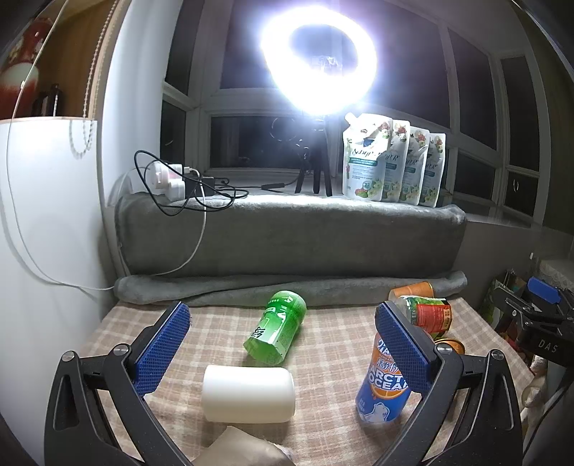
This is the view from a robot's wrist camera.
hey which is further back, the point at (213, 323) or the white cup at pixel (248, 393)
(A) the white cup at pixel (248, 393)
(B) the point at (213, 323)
B
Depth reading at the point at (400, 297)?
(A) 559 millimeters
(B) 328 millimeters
B
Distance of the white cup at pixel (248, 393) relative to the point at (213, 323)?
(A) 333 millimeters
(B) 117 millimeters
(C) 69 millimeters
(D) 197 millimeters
D
